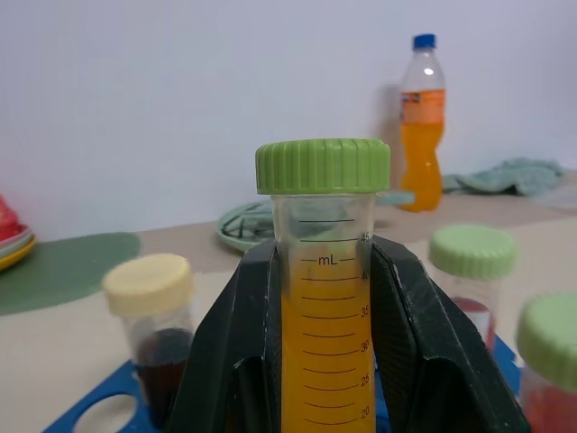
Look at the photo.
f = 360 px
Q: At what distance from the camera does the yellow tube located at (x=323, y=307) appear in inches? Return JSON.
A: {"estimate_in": 3.5}
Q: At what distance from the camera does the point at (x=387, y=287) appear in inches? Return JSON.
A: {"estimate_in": 3.0}
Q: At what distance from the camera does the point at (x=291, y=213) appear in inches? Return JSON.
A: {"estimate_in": 3.5}
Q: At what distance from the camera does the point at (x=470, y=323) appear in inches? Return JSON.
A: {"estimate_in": 2.5}
